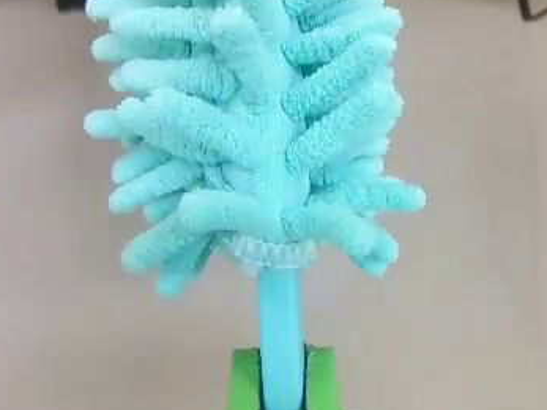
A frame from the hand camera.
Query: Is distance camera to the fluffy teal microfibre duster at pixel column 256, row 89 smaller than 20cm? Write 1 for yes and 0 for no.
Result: 1
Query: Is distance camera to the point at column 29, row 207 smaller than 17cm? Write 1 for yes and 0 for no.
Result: 0
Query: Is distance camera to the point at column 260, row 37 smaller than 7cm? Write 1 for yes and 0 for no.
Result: 0
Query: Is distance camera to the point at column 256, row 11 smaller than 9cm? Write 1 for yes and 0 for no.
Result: 0
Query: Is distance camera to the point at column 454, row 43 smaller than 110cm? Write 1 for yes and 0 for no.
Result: 1
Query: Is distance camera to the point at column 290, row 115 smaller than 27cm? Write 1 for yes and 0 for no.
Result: 1
